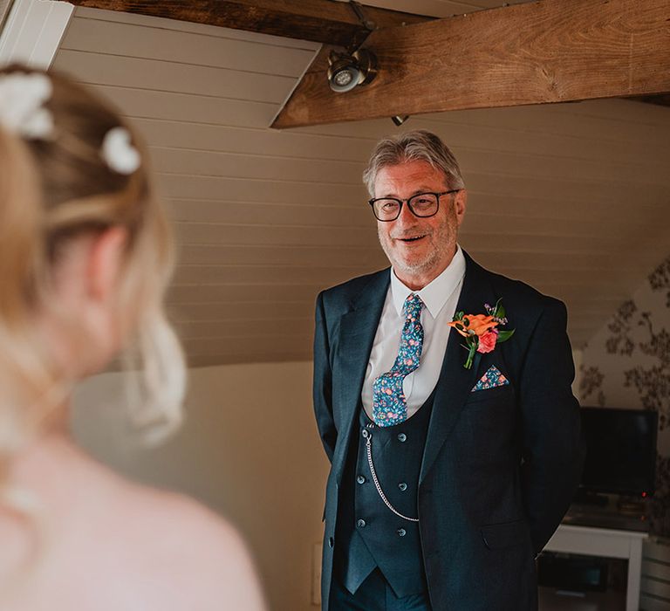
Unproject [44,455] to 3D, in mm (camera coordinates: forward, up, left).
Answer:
(854, -127, 246)

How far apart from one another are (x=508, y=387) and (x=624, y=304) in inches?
118

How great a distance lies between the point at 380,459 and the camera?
2.20m

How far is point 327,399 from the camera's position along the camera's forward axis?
2.54 metres

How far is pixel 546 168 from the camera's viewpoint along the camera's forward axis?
3.70m

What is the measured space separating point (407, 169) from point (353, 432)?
61cm

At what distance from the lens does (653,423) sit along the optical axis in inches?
183

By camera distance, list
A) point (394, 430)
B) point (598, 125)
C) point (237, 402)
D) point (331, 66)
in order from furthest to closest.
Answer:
point (237, 402) > point (598, 125) > point (331, 66) > point (394, 430)

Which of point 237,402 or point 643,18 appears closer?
point 643,18

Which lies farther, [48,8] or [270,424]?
[270,424]

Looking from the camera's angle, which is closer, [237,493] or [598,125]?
[598,125]

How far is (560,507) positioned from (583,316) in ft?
9.07

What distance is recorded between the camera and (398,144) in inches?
91.3

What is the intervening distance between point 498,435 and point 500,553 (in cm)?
26

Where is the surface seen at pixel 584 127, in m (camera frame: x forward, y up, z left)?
(3.56, 0.63, -0.88)

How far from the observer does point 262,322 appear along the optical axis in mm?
4027

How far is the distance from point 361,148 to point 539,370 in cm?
133

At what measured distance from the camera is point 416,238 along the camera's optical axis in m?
2.28

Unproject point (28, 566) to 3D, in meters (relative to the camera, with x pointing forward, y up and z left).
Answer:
(0.84, -0.22, 0.25)

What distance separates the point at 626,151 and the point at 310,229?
124cm

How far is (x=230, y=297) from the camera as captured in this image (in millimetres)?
3754

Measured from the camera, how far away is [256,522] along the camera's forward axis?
169 inches

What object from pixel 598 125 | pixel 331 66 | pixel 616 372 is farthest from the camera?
pixel 616 372
